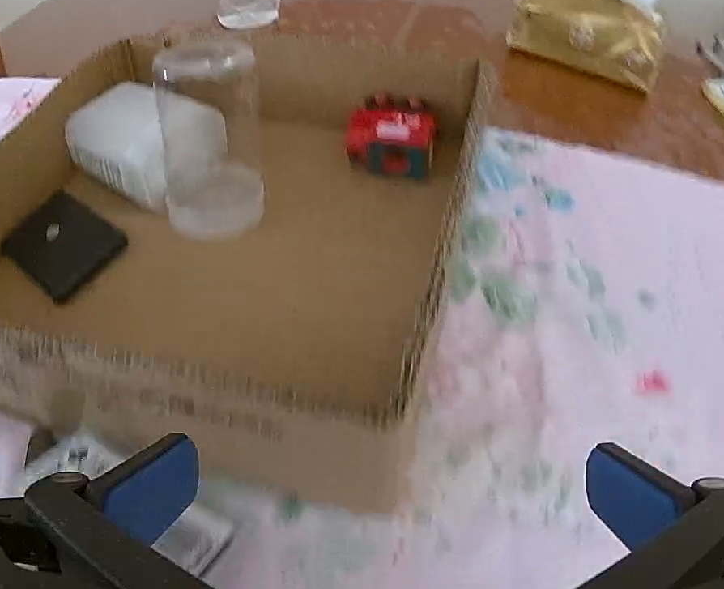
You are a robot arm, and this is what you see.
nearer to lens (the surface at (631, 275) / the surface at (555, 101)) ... The surface at (631, 275)
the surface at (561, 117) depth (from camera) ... 42.7 cm
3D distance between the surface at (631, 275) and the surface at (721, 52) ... 39.2 cm
